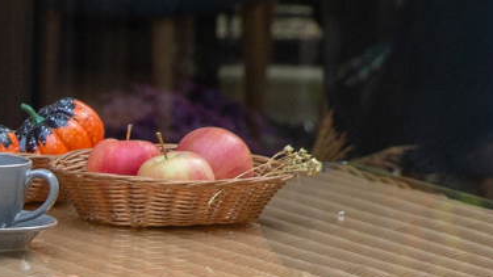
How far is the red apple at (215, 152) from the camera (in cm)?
547.3
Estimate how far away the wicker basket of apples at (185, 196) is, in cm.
537.1
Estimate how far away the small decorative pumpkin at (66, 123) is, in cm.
582.4
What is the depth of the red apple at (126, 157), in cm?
548.4
